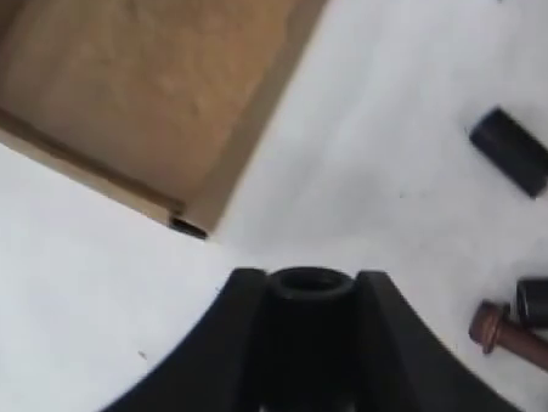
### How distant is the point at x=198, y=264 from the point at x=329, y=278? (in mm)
160 millimeters

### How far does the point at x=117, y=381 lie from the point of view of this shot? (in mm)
269 millimeters

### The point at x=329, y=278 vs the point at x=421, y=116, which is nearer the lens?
the point at x=329, y=278

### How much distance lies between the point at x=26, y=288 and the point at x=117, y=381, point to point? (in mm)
63 millimeters

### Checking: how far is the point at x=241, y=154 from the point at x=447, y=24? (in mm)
108 millimeters

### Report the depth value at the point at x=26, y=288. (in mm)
288 millimeters

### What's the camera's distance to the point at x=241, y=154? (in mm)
259 millimeters

